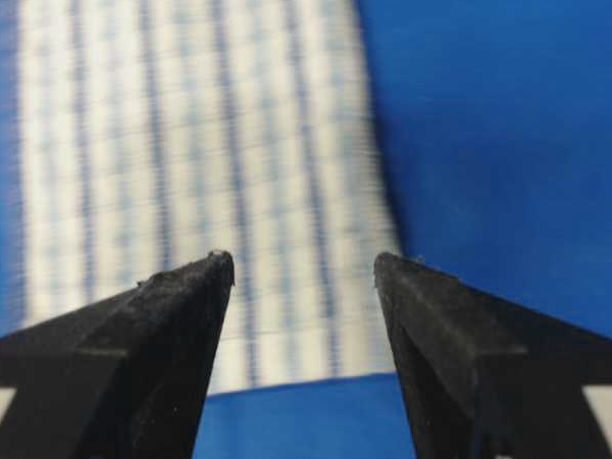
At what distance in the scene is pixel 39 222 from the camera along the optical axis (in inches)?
9.42

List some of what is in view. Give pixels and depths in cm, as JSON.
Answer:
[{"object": "towel", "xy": [190, 168], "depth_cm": 23.4}]

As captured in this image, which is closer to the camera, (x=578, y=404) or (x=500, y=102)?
(x=578, y=404)

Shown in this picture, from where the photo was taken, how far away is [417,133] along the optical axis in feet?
0.740

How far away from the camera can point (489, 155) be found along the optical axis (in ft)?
0.725

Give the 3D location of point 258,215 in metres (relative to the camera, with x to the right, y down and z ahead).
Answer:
(-0.016, -0.005, 0.227)

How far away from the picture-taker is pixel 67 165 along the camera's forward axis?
0.241 m

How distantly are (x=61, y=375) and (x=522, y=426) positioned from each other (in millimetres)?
54

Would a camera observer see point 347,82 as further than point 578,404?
Yes

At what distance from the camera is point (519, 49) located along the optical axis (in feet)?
0.742

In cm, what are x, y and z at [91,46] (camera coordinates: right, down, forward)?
(-8.0, -6.9, 24.9)

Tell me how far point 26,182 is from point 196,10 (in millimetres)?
89

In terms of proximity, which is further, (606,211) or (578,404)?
(606,211)

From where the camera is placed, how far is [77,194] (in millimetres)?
238

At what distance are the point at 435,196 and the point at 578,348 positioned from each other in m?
0.137

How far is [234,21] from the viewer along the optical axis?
24.2cm

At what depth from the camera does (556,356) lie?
8.4cm
